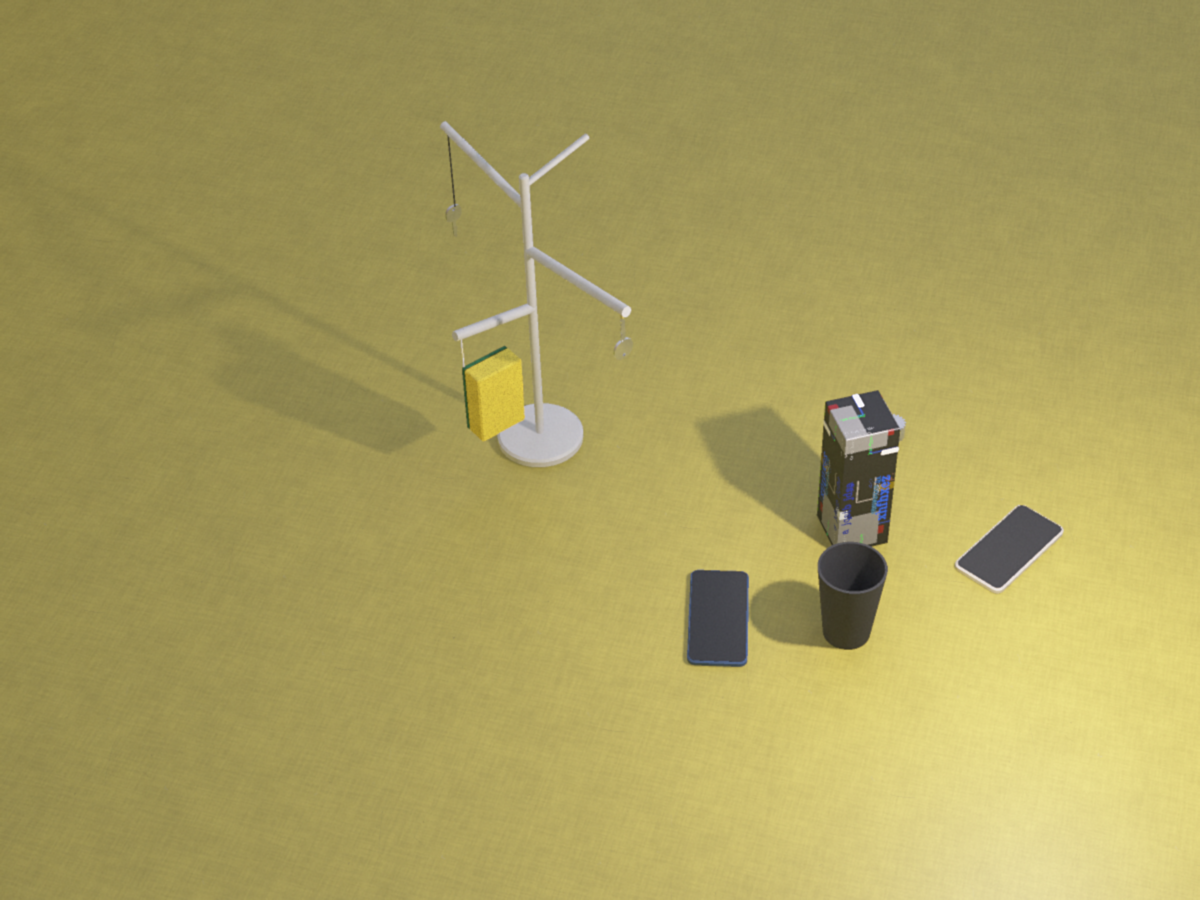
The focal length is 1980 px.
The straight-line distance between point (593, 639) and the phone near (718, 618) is 15 cm.
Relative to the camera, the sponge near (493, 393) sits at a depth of 241 cm.
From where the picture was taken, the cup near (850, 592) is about 223 cm away.
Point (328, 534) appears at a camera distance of 247 cm.
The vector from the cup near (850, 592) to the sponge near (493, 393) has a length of 51 cm.
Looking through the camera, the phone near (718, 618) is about 234 cm away.
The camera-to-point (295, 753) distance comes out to 222 cm.
